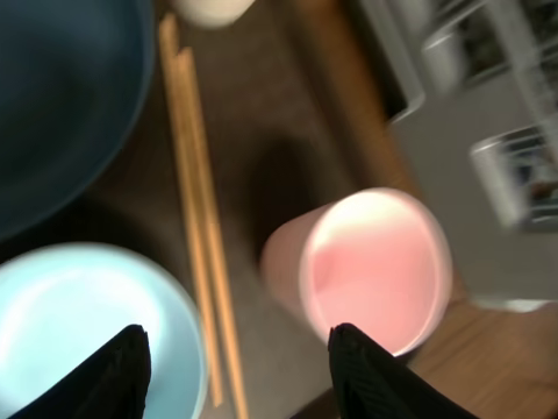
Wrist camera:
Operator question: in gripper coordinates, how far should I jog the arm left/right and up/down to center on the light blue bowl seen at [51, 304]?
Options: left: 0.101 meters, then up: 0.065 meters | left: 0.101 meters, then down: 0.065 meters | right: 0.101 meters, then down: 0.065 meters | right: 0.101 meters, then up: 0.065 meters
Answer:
left: 0.101 meters, then down: 0.065 meters
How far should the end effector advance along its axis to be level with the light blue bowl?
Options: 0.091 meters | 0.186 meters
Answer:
0.091 meters
